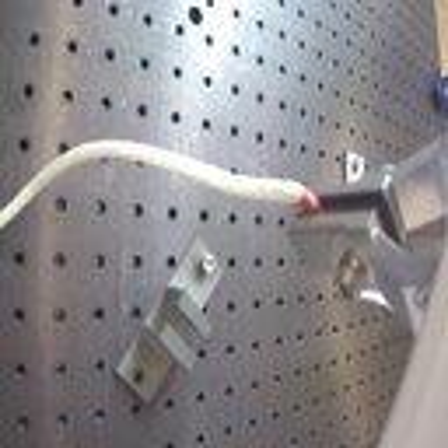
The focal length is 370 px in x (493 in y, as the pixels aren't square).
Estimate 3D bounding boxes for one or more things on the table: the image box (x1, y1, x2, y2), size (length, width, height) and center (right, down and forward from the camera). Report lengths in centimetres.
1. metal bracket: [116, 238, 224, 402], [8.8, 3.1, 2.9], [-2.9, 4.9, 23.4] cm

